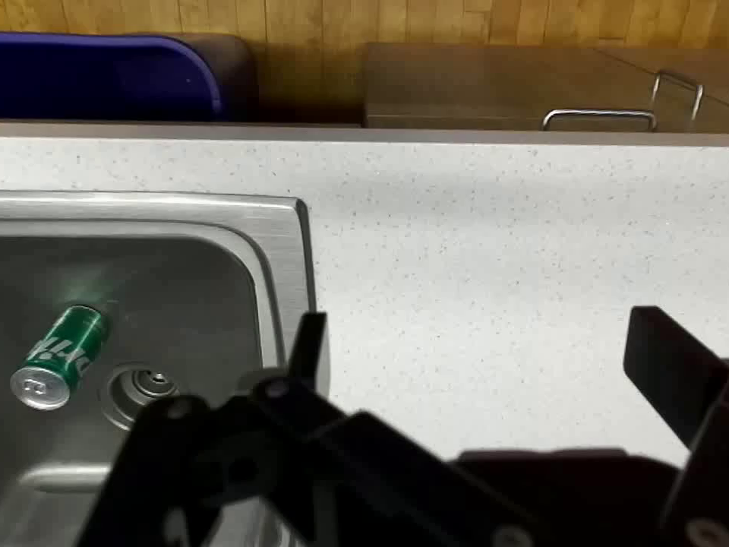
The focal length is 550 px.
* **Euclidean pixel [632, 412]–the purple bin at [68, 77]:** 97.1 cm.
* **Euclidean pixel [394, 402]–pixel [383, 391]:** 1.7 cm.
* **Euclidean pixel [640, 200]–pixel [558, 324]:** 12.2 cm.
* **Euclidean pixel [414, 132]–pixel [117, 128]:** 21.8 cm.
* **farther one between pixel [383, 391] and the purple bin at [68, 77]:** The purple bin at [68, 77].
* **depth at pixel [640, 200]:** 41.7 cm.
